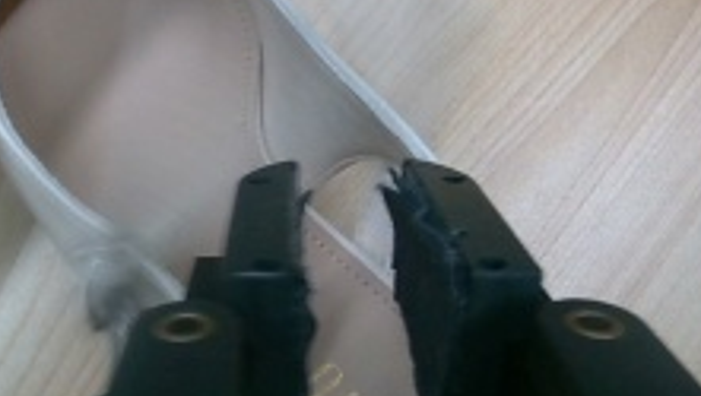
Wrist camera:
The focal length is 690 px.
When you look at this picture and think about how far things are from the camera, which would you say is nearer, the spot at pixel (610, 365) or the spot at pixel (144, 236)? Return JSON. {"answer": "spot at pixel (610, 365)"}
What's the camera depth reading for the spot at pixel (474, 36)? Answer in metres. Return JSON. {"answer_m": 0.198}
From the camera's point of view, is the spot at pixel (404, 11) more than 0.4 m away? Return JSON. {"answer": false}
